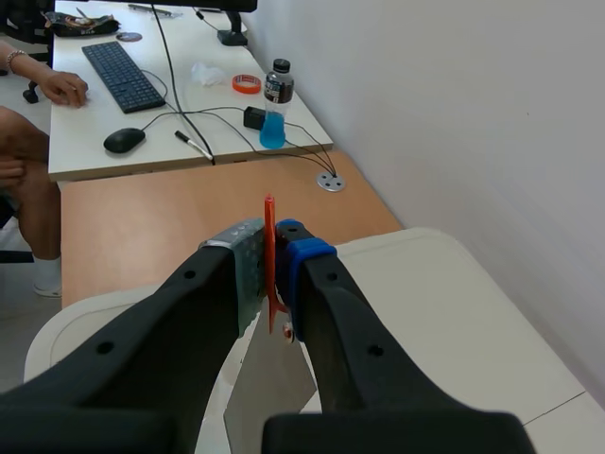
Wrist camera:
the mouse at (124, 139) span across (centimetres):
5.8
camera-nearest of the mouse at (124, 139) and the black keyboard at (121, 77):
mouse
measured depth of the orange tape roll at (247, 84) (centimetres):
117.0
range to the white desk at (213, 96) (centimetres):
109.8
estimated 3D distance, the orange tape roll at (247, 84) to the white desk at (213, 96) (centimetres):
13.1
